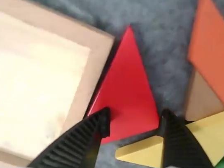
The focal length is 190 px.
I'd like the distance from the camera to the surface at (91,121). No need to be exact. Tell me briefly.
It's 11 cm away.
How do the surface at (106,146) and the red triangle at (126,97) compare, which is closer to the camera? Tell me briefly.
The closer one is the red triangle at (126,97).
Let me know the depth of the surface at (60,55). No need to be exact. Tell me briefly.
Somewhere near 11 cm.
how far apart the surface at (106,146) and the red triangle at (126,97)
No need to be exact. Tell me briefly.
Around 5 cm.
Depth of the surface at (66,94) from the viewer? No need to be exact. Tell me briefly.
12 cm from the camera.
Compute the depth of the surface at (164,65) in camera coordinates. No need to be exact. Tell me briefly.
It's about 11 cm away.
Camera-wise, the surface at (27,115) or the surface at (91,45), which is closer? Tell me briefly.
The surface at (91,45) is the nearer one.
